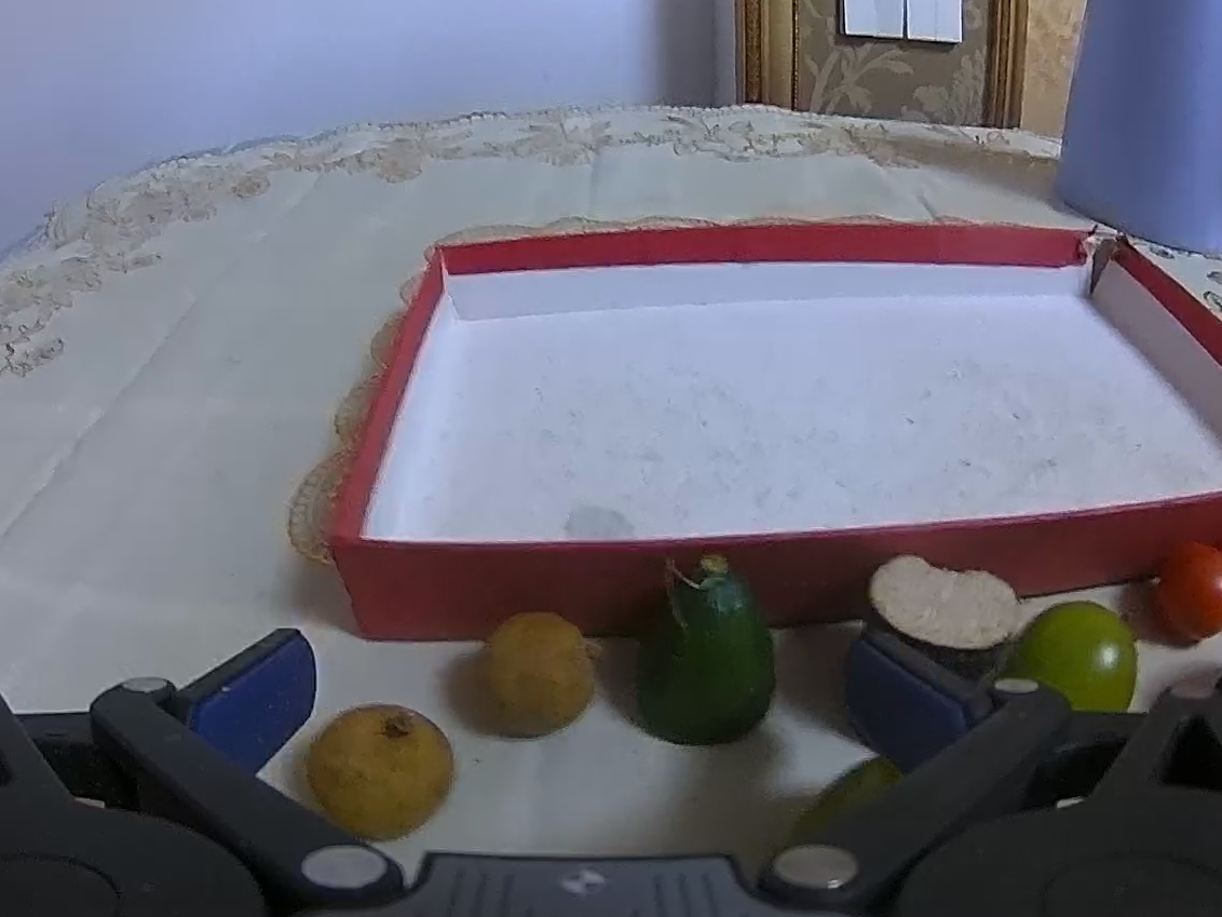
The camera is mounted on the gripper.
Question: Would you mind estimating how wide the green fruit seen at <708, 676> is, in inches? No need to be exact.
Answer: 1 inch

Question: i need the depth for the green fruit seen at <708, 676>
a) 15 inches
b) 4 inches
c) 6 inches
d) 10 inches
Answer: c)

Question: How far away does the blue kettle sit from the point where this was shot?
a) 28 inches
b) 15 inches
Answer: b)

